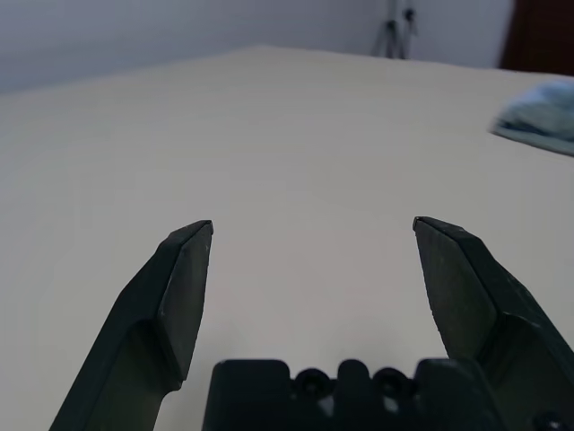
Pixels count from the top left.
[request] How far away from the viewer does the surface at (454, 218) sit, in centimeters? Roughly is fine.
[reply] 30 cm.
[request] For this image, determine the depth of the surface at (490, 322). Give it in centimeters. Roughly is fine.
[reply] 8 cm.
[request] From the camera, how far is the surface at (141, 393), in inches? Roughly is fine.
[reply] 3 in.
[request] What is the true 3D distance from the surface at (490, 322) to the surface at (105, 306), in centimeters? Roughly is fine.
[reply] 21 cm.
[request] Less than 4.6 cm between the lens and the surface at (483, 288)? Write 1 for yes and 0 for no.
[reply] 0
